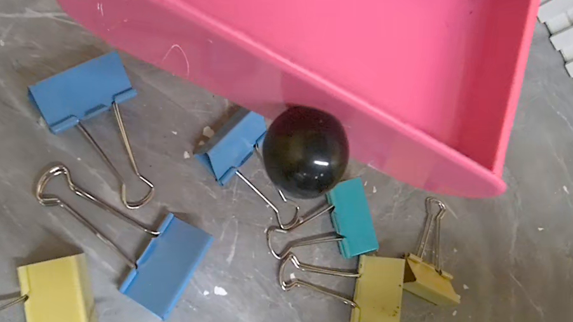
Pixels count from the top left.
Q1. Moving the black knob only sideways to close the gap with the pale yellow binder clip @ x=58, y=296, does it go right or left?
A1. left

Q2. Starting at the camera, which would the arm touch after the shorter straight move, the black knob or the pale yellow binder clip?
A2. the black knob

Q3. Does `assert z(the black knob) <= z(the pale yellow binder clip)` pass, with z the distance along the camera's optical axis?
A3. yes

Q4. If I put my fingers on the right side of the pale yellow binder clip, from the camera's view, are they between the pale yellow binder clip and the black knob?
A4. yes

